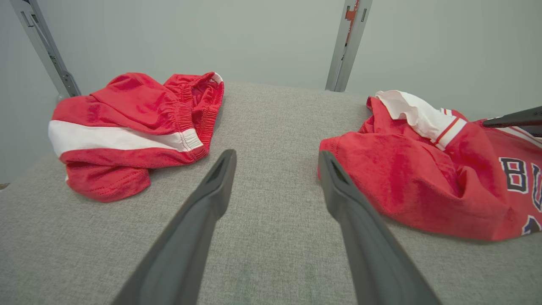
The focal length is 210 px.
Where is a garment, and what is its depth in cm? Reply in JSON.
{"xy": [127, 129], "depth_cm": 20.9}
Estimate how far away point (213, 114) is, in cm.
26.8
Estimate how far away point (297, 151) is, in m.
0.252
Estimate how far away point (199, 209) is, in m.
0.070
